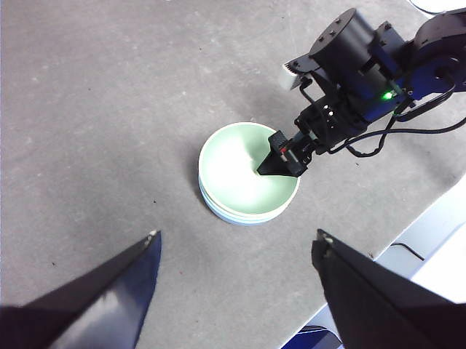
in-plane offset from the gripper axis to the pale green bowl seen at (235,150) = left 5 millimeters and down 71 millimeters
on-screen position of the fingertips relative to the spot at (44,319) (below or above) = above
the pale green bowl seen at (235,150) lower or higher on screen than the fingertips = higher
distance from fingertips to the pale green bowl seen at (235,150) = 387 millimeters
